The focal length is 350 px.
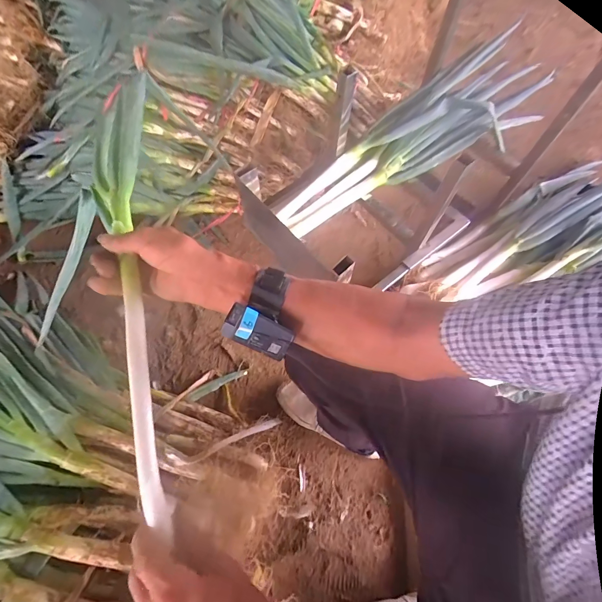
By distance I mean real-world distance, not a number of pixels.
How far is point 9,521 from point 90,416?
186mm

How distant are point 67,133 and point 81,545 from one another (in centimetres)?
107.2

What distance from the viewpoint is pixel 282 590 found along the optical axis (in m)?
0.657

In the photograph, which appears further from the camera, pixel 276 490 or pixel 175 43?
pixel 175 43

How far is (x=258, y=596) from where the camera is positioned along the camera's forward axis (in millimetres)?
276

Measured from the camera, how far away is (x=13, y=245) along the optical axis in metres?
0.989

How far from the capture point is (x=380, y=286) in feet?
2.589

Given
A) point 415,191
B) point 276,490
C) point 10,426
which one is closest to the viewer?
point 10,426

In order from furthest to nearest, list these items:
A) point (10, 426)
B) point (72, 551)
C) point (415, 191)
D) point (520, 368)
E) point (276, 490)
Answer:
1. point (415, 191)
2. point (276, 490)
3. point (10, 426)
4. point (72, 551)
5. point (520, 368)

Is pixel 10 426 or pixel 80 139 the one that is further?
pixel 80 139

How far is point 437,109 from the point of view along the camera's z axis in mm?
813

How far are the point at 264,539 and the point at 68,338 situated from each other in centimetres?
57.6

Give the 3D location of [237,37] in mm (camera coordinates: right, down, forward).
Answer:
(-173, -714, 956)

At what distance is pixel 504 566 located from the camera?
39.7 centimetres

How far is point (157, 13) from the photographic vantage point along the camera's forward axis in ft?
3.047

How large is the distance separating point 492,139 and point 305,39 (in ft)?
1.859

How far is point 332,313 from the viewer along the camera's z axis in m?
0.367

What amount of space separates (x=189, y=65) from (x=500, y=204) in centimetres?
93.8

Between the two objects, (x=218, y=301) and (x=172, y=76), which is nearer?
(x=218, y=301)

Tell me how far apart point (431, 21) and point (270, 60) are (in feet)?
3.458

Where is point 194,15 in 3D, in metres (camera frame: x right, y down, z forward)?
(-0.283, -0.759, 0.937)

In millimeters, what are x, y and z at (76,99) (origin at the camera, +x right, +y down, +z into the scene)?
(-675, -605, 1060)

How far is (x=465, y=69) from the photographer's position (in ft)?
2.959
